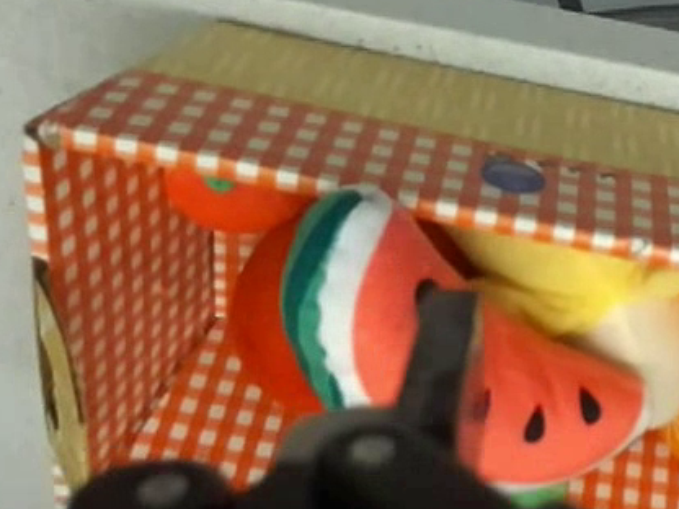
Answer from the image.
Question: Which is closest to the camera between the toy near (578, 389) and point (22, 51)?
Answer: the toy near (578, 389)

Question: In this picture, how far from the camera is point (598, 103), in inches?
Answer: approx. 15.1 inches

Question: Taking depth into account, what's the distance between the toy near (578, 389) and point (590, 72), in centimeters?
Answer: approx. 10.9 centimeters

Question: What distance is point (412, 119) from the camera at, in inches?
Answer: approx. 14.0 inches

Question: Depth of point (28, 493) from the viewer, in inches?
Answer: approx. 24.1 inches

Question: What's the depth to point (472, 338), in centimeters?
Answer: approx. 14.4 centimeters

